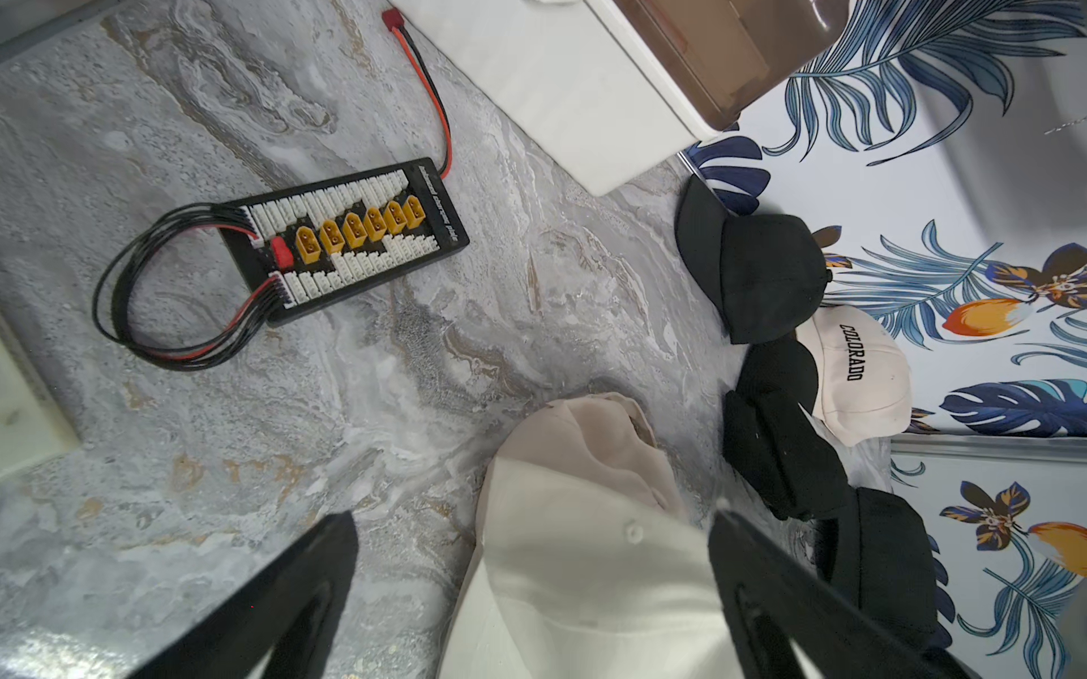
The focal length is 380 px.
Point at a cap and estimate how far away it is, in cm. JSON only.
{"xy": [866, 397], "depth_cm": 55.4}
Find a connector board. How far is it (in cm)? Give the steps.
Location: (352, 230)
Opposite edges: (239, 269), (443, 188)
Size in pixels = √((443 - 239)² + (269 - 188)²) = 219 px
True size ≈ 13.7 cm
Distance = focal length × true size / size in pixels = 380 × 13.7 / 219 = 23.8 cm
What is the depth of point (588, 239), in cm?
38.3
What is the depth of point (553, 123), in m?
0.329
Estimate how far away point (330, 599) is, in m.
0.086
